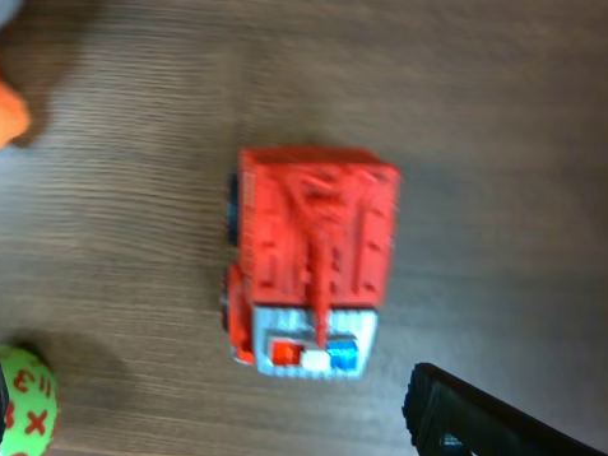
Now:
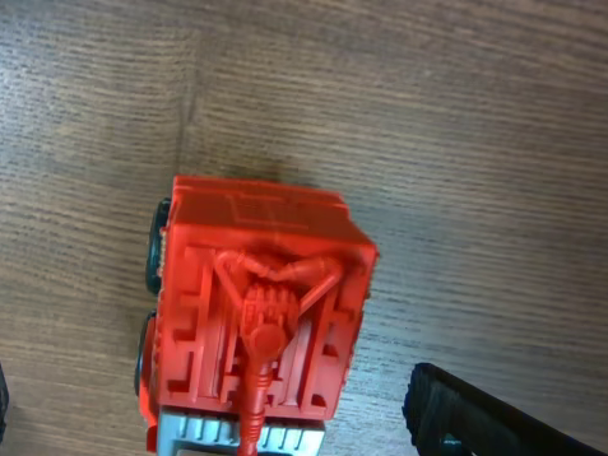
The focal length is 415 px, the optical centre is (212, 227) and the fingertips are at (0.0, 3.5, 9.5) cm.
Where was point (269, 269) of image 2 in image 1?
[324, 186]
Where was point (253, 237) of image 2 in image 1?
[309, 168]
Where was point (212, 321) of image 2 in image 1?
[287, 232]
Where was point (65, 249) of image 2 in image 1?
[155, 222]
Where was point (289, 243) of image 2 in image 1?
[335, 169]
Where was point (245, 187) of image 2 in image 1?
[296, 149]
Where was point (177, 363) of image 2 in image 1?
[265, 266]
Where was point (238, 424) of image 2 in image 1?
[312, 311]
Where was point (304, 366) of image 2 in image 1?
[355, 260]
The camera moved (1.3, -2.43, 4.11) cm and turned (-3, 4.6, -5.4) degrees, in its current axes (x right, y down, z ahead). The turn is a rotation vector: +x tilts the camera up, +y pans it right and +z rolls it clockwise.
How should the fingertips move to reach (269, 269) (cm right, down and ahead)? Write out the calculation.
Match in image 1: (324, 186)
Lens distortion: small
Without the rotation = (324, 186) rotated by (3, -4.6, 5.4) degrees = (294, 174)
Disparity in y = 174 - 269 = -95 px
Pixels from centre = 174 - 227 = -53 px
Depth = (focal length * move down - pixels from centre * move ahead) / disparity = (415 * (-2.43) - (-53) * 4.11) / (-95) = (-1008.45 - (-217.83)) / (-95) = -790.62 / (-95) = 8.3 cm
Right of the camera = (x - centre x) * depth / focal length = (269 - 212) * 8.3 / 415 = 1.1 cm
Down from the camera = (y - centre y) * depth / focal length = (269 - 227) * 8.3 / 415 = 0.8 cm
From the fingertips = (right, down, depth) - fingertips = (1.1, 0.8, 8.3) - (0.0, 3.5, 9.5) = (1.1, -2.7, -1.2) cm
Would closing now pinch that exact spot? no
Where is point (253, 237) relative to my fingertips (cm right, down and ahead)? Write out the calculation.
Match in image 1: (309, 168)
Lens distortion: small
Without the rotation = (309, 168) rotated by (3, -4.6, 5.4) degrees = (281, 155)
Disparity in y = 155 - 237 = -82 px
Pixels from centre = 155 - 227 = -72 px
Depth = (focal length * move down - pixels from centre * move ahead) / disparity = (415 * (-2.43) - (-72) * 4.11) / (-82) = (-1008.45 - (-295.92)) / (-82) = -712.53 / (-82) = 8.7 cm
Right of the camera = (x - centre x) * depth / focal length = (253 - 212) * 8.7 / 415 = 0.9 cm
Down from the camera = (y - centre y) * depth / focal length = (237 - 227) * 8.7 / 415 = 0.2 cm
From the fingertips = (right, down, depth) - fingertips = (0.9, 0.2, 8.7) - (0.0, 3.5, 9.5) = (0.9, -3.3, -0.8) cm
Would closing now pinch that exact spot? no
